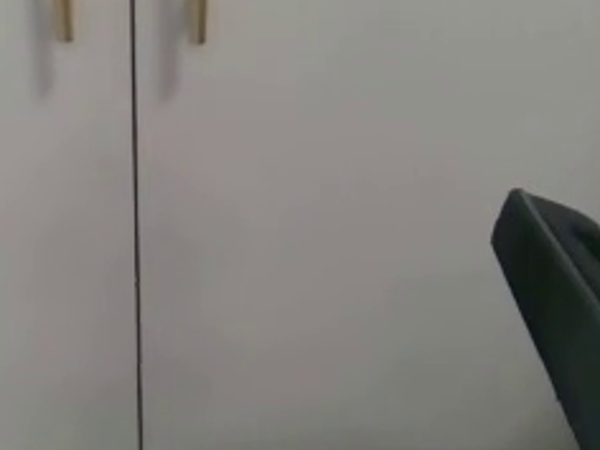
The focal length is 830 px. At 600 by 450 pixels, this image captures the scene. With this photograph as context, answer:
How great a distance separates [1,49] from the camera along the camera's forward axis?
1.646ft

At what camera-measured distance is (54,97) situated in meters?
0.53

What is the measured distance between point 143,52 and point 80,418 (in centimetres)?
33.2

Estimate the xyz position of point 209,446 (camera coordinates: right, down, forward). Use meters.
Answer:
(-0.081, 0.195, 0.727)

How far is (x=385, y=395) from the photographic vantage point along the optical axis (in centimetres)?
71.6

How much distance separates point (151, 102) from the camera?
53.8cm

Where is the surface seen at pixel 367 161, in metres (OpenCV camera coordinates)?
(0.041, -0.042, 0.587)

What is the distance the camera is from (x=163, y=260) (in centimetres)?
60.8

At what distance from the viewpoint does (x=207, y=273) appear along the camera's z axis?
619 millimetres

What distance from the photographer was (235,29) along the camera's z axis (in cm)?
52.1

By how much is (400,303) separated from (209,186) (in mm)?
181

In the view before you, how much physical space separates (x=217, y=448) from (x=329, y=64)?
14.29 inches

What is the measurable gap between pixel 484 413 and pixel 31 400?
382mm

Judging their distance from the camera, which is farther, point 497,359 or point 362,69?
point 497,359

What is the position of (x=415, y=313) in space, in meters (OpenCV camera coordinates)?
(0.084, 0.069, 0.668)

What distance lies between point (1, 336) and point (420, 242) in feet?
1.07

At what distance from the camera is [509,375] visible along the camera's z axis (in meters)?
0.72

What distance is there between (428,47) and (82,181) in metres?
0.24

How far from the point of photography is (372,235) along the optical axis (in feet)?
2.04
